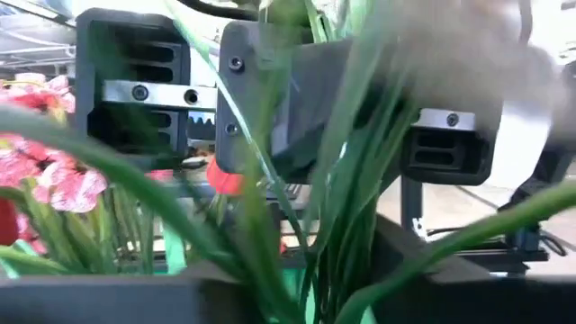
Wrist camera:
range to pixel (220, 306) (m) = 0.04
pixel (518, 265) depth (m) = 0.61
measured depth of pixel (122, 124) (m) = 0.13
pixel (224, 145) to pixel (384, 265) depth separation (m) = 0.04
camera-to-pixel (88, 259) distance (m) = 0.17
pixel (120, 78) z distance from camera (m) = 0.12
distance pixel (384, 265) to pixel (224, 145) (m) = 0.07
